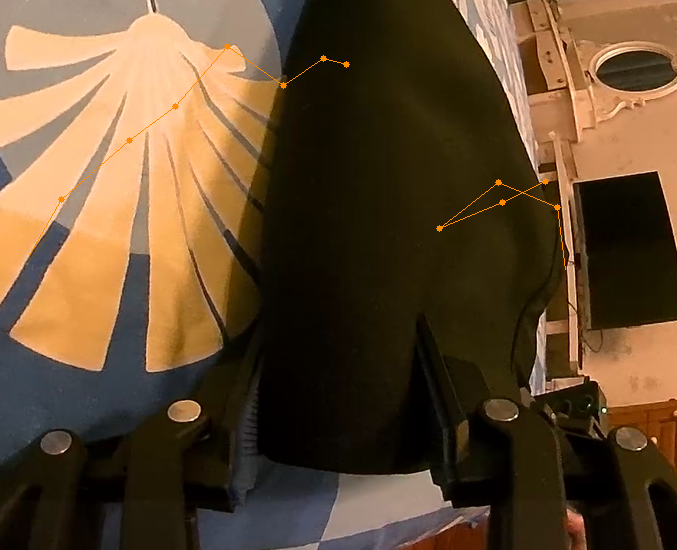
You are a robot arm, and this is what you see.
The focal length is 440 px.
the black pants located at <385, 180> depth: 4.8 inches
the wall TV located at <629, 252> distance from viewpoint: 73.4 inches
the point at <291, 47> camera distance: 6.0 inches
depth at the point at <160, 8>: 3.9 inches
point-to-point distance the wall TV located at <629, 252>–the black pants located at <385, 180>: 89.2 inches
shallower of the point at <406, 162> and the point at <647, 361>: the point at <406, 162>
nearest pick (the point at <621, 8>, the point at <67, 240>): the point at <67, 240>
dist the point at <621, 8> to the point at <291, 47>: 155.5 inches
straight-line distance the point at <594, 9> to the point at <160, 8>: 154.3 inches
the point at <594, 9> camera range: 104.6 inches
